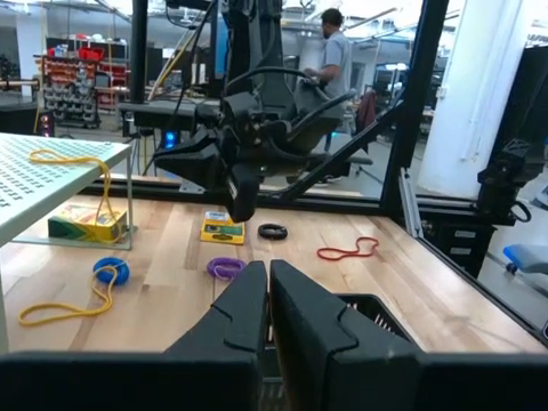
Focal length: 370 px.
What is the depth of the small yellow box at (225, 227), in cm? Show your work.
True span ≈ 7.3 cm
Edges: (203, 225), (245, 230)
Span in the image = √((245 − 203)² + (230 − 225)²) = 42 px
Distance = focal length × true span ÷ span in the image = 370 × 7.3 ÷ 42 = 64.3 cm
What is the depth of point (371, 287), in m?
0.504
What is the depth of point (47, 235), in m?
0.564
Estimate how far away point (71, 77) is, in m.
3.982
